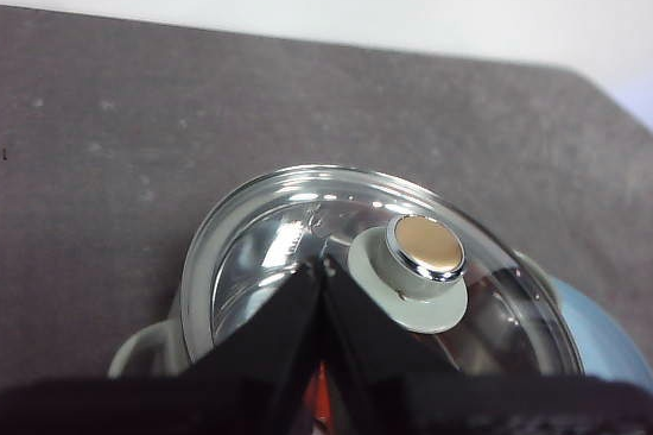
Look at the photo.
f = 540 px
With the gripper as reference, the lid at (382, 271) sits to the right.
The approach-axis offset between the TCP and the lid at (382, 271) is 13 cm.
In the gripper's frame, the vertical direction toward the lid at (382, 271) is down.
